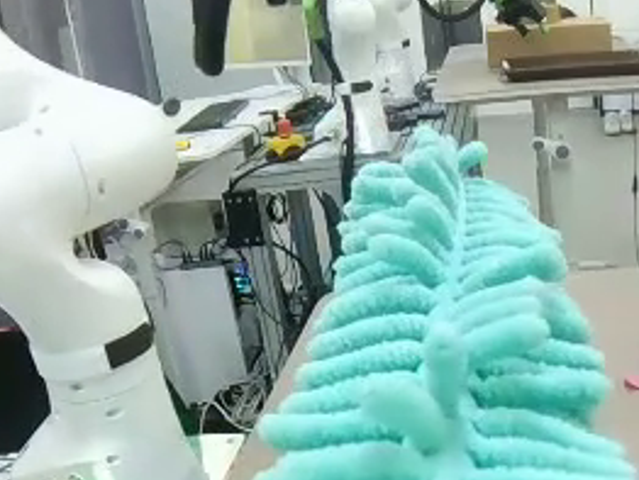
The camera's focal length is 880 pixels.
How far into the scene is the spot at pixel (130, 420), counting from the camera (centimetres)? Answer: It's 78.3 centimetres away.
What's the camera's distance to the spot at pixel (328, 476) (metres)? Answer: Depth: 0.106 metres.
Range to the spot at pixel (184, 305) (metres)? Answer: I'd say 2.443 metres.
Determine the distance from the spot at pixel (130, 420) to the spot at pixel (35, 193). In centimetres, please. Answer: I'd say 22.6 centimetres.
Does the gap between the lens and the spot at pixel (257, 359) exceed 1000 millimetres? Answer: Yes
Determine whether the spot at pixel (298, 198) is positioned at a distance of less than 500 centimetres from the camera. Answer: Yes
